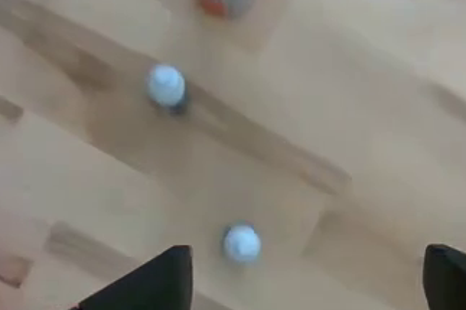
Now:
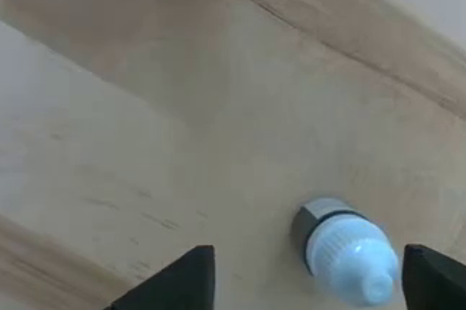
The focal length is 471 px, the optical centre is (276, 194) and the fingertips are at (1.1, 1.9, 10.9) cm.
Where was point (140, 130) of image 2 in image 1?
[153, 194]
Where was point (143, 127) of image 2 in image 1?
[155, 193]
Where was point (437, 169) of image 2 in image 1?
[295, 207]
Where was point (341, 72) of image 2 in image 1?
[248, 163]
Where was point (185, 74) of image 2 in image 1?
[175, 167]
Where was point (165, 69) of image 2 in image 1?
[165, 166]
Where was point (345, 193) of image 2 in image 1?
[250, 220]
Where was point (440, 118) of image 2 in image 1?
[296, 183]
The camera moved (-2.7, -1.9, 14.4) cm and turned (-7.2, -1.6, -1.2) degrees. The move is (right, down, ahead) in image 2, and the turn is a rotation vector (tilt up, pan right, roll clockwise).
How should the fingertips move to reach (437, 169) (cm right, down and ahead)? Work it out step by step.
In image 1: (295, 207)
Lens distortion: small
Without the rotation = (295, 207) rotated by (7.2, 1.6, 1.2) degrees = (309, 148)
Shift in x = 309 - 437 = -128 px
Pixels from centre = 309 - 276 = 33 px
Depth = (focal length * move right - pixels from centre * move ahead) / shift = (471 * (-2.7) - 33 * 14.4) / (-128) = (-1271.7 - 475.2) / (-128) = -1746.9 / (-128) = 13.6 cm
Right of the camera = (x - centre x) * depth / focal length = (437 - 276) * 13.6 / 471 = 4.6 cm
Down from the camera = (y - centre y) * depth / focal length = (169 - 194) * 13.6 / 471 = -0.7 cm
From the fingertips = (right, down, depth) - fingertips = (4.6, -0.7, 13.6) - (1.1, 1.9, 10.9) = (3.5, -2.6, 2.7) cm
Would closing now pinch that exact spot? no
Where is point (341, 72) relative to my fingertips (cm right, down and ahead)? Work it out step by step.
In image 1: (248, 163)
Lens distortion: small
Without the rotation = (248, 163) rotated by (7.2, 1.6, 1.2) degrees = (262, 102)
Shift in x = 262 - 341 = -79 px
Pixels from centre = 262 - 276 = -14 px
Depth = (focal length * move right - pixels from centre * move ahead) / shift = (471 * (-2.7) - (-14) * 14.4) / (-79) = (-1271.7 - (-201.6)) / (-79) = -1070.1 / (-79) = 13.5 cm
Right of the camera = (x - centre x) * depth / focal length = (341 - 276) * 13.5 / 471 = 1.9 cm
Down from the camera = (y - centre y) * depth / focal length = (72 - 194) * 13.5 / 471 = -3.5 cm
From the fingertips = (right, down, depth) - fingertips = (1.9, -3.5, 13.5) - (1.1, 1.9, 10.9) = (0.8, -5.4, 2.6) cm
Would closing now pinch that exact spot? no
